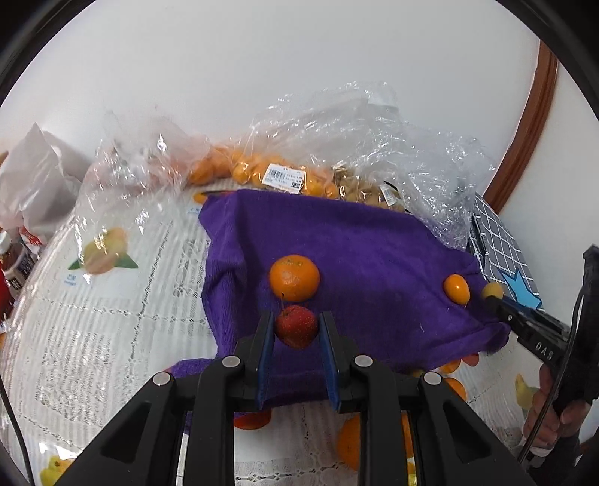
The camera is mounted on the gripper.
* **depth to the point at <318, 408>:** 137 millimeters
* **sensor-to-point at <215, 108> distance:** 314 millimeters
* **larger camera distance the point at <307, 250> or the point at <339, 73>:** the point at <339, 73>
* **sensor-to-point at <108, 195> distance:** 183 millimeters
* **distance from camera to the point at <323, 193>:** 328 millimeters
